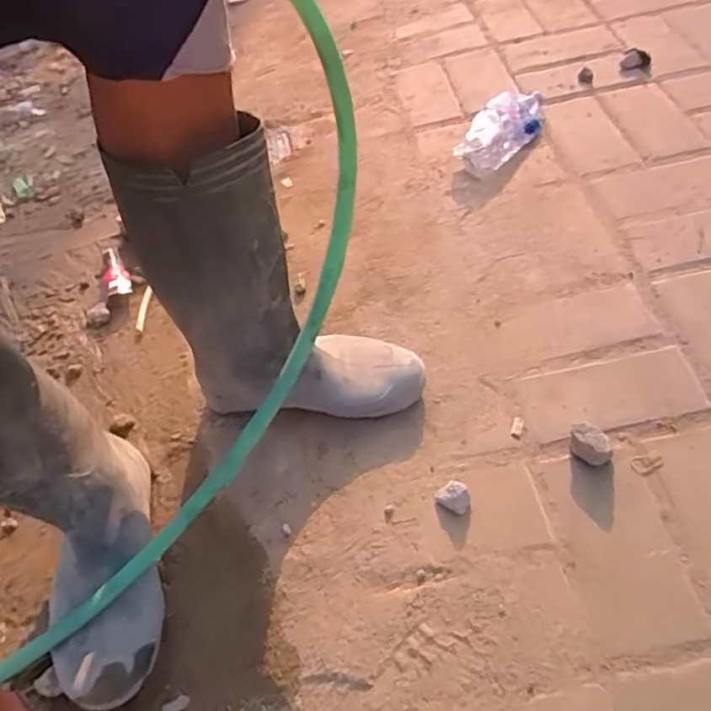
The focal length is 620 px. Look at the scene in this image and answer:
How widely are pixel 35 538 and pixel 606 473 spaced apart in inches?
24.67

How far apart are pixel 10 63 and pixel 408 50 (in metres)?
0.890

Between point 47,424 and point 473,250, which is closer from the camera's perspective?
point 47,424

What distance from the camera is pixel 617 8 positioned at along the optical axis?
49.32 inches

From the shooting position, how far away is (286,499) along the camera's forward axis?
2.259 feet

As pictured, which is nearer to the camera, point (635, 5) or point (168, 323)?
point (168, 323)

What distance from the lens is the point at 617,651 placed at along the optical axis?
54.4 cm

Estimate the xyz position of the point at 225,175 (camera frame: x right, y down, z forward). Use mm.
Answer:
(-105, -145, 501)

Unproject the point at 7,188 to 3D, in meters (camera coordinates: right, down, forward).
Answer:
(-0.634, -0.304, 1.128)

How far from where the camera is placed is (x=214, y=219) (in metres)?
0.528

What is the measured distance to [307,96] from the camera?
121.1cm

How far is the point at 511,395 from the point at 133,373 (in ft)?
1.611

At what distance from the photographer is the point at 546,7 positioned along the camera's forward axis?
4.186ft

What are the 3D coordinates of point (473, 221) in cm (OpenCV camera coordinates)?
(17.2, -19.7, 90.8)

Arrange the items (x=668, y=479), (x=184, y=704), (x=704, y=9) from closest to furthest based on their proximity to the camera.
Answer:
1. (x=184, y=704)
2. (x=668, y=479)
3. (x=704, y=9)

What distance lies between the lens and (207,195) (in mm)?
505

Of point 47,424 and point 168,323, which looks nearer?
point 47,424

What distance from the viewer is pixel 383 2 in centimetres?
139.5

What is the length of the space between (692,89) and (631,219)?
1.112 ft

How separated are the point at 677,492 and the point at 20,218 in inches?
42.32

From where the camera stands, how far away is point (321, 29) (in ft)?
1.537

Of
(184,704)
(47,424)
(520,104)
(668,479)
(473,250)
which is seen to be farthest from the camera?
(520,104)

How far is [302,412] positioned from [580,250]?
440mm
